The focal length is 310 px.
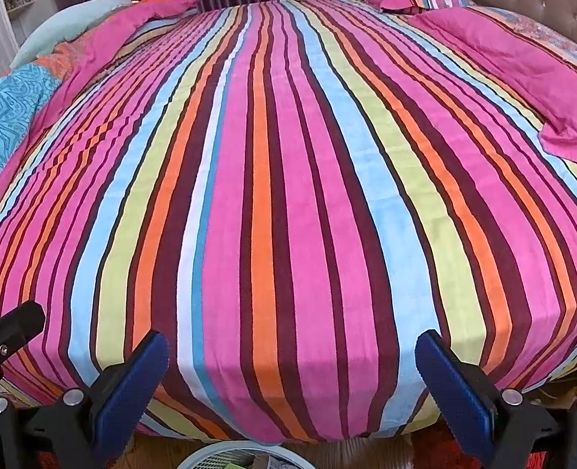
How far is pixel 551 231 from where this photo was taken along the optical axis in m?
0.207

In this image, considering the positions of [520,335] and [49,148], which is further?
[49,148]

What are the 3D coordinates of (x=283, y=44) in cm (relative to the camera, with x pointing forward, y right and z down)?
(56.5, -1.3, -41.0)

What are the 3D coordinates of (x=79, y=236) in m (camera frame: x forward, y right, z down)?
(0.272, -0.225, 0.000)

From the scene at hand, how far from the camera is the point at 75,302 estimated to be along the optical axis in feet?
0.737

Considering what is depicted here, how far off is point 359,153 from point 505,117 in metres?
0.251

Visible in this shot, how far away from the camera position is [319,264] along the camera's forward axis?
0.219 meters

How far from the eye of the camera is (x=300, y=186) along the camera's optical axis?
273 mm

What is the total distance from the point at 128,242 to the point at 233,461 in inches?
16.99

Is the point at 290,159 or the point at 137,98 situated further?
the point at 137,98

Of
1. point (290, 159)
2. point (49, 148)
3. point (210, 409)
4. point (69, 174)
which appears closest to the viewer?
point (210, 409)

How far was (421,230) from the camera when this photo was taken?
0.744 feet

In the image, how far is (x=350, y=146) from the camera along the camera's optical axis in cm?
30.2

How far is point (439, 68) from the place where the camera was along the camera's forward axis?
1.474 ft

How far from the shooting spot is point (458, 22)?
545 millimetres

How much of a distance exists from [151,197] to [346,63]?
15.38 inches

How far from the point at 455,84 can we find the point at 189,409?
56.0 cm

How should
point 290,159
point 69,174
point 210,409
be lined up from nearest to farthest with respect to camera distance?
point 210,409
point 290,159
point 69,174

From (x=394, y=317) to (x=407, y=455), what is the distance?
502 millimetres

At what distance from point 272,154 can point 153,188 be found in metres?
0.132

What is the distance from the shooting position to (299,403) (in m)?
0.205

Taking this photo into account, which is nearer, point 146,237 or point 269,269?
point 269,269

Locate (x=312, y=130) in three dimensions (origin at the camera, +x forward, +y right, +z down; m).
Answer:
(0.329, 0.027, -0.117)
